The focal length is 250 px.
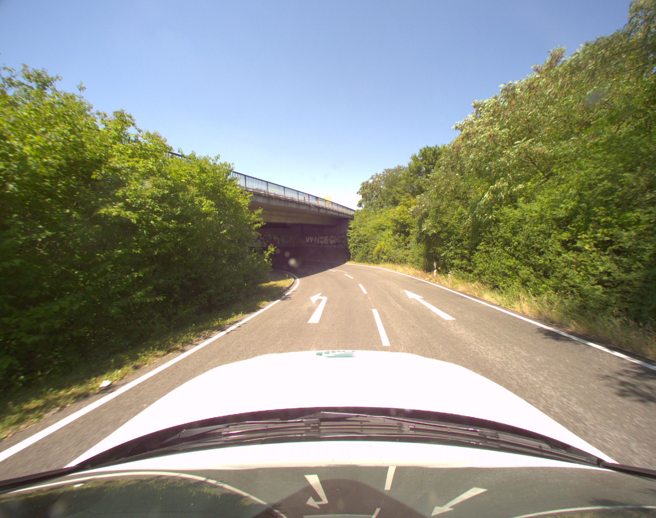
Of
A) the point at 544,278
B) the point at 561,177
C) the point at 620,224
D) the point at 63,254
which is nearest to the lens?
the point at 63,254

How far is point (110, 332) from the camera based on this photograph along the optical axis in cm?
457

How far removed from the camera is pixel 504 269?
8073 mm

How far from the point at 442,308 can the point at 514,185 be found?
16.2 feet

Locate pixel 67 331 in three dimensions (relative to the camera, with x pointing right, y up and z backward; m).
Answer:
(-4.55, -1.25, -4.22)

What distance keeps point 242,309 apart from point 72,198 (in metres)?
4.66

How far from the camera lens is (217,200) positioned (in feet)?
26.1

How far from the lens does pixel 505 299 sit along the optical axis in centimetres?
715

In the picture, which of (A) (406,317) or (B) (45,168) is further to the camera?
(A) (406,317)

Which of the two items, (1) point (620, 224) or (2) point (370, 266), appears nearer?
(1) point (620, 224)

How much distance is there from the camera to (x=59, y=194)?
3.86m

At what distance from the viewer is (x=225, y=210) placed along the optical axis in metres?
8.16

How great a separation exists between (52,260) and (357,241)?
1041 inches

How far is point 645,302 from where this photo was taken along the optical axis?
4.38 metres

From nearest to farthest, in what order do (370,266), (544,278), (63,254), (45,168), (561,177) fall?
(45,168) < (63,254) < (544,278) < (561,177) < (370,266)

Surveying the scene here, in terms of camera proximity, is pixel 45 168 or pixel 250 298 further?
pixel 250 298

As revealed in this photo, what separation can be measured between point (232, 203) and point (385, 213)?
25.2m

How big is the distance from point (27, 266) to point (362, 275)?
15.6 meters

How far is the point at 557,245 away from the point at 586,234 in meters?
0.68

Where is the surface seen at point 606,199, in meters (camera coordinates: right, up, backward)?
(5.54, 1.16, -4.96)

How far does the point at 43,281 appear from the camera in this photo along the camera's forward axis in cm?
362

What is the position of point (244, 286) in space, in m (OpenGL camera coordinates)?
(-3.36, -1.09, -9.33)

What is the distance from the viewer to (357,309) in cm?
727
